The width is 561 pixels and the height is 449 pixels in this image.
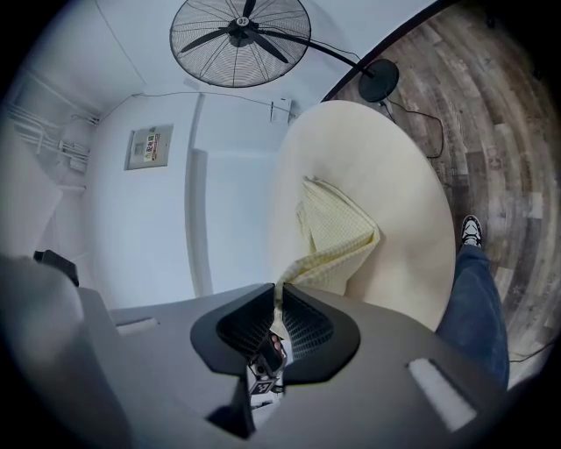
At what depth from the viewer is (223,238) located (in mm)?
1254

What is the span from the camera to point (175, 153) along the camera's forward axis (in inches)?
36.79

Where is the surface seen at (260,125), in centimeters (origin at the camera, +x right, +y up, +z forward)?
(-20.5, 94.1, 115.7)

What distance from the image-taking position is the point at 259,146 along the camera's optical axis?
3.925 feet

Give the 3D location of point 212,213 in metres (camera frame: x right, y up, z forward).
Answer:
(-0.666, 0.066, 1.206)

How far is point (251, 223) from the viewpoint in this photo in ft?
4.329

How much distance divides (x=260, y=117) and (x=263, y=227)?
113.7 cm

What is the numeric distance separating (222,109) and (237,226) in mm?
1197

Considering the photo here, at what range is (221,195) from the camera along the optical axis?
1.215 m

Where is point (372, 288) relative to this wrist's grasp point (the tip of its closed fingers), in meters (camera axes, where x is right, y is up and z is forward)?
(0.150, -0.053, 0.064)

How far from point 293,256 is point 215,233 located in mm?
1014

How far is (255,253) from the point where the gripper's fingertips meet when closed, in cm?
131.3

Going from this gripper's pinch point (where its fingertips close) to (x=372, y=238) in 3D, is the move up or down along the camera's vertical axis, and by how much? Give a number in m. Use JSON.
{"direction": "up", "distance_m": 0.028}

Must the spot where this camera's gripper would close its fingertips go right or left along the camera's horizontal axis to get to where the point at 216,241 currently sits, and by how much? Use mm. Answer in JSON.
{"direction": "left", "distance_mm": 639}

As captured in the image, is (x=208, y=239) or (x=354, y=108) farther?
(x=208, y=239)

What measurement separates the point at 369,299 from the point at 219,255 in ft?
4.406

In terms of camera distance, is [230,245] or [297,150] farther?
[230,245]

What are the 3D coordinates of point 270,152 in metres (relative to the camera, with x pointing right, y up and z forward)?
(-0.109, 0.680, 1.241)

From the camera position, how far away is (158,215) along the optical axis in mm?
936

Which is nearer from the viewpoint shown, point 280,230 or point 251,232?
point 280,230

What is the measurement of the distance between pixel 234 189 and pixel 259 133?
0.609 m

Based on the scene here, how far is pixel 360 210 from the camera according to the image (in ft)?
0.634

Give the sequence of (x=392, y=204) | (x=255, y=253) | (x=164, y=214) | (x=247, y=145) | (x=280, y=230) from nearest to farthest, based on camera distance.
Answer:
(x=392, y=204)
(x=280, y=230)
(x=164, y=214)
(x=247, y=145)
(x=255, y=253)

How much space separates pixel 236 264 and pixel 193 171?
1025 millimetres

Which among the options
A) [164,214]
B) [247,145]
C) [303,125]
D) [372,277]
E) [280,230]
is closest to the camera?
[372,277]

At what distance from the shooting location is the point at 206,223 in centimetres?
119.5

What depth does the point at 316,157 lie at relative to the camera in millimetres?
316
